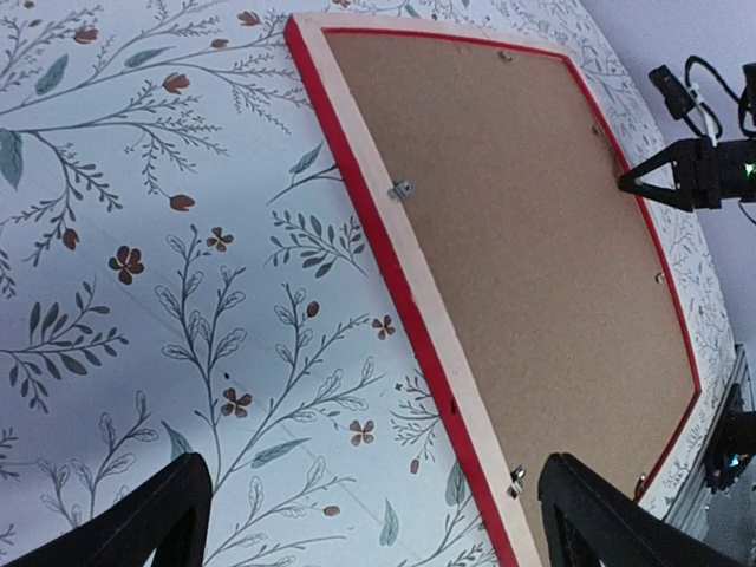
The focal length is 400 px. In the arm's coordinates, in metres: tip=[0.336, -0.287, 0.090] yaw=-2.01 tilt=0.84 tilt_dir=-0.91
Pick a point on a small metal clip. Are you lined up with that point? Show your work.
Small metal clip: at (403, 189)
Where the gripper would land if it went straight down: (287, 441)
Offset right in the picture ≈ 0.053 m
Offset up in the picture ≈ 0.130 m
Picture right, in the arm's axes = (cos(yaw), sin(yaw)) = (cos(-2.01), sin(-2.01)) = (-0.425, -0.905)
Picture up, in the arm's axes = (-sin(yaw), cos(yaw)) = (0.905, -0.425)
Move = offset right × picture right + offset up × picture up = 0.053 × (-0.425, -0.905) + 0.130 × (0.905, -0.425) = (0.095, -0.103) m
Goal = tip + move = (0.336, -0.287) + (0.095, -0.103) = (0.431, -0.390) m
Distance to move = √(0.095² + (-0.103)²) = 0.140 m
Lined up (within 0.02 m)? 0.140 ≥ 0.02, so no
